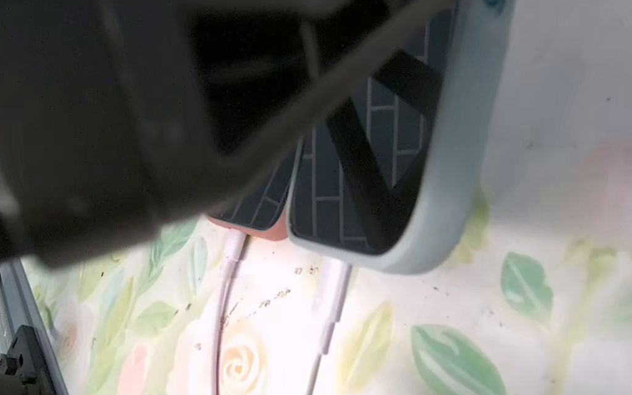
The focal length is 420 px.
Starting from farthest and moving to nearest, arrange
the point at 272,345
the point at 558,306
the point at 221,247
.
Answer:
1. the point at 221,247
2. the point at 272,345
3. the point at 558,306

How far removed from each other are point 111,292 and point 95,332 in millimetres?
30

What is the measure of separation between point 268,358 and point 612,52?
164 mm

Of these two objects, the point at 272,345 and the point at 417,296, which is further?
the point at 272,345

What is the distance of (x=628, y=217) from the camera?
0.12 m

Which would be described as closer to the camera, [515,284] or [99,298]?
[515,284]

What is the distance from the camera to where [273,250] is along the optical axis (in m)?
0.21

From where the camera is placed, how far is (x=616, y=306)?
4.39 inches

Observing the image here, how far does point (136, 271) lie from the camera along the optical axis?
11.52 inches

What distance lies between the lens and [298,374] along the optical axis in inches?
6.63

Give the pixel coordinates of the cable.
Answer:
[329,306]

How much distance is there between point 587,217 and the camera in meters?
0.13

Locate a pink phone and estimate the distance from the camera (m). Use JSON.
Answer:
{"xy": [258, 229], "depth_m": 0.201}

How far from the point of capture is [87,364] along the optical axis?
290mm

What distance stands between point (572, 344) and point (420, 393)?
0.05 metres

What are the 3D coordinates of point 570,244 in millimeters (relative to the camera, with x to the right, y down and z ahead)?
(76, 14, 126)

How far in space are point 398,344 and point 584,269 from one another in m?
0.06

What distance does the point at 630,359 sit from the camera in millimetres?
105

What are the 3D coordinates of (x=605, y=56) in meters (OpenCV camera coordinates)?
(0.092, -0.040, 0.144)

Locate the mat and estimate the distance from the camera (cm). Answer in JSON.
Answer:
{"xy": [542, 339], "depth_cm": 11.9}
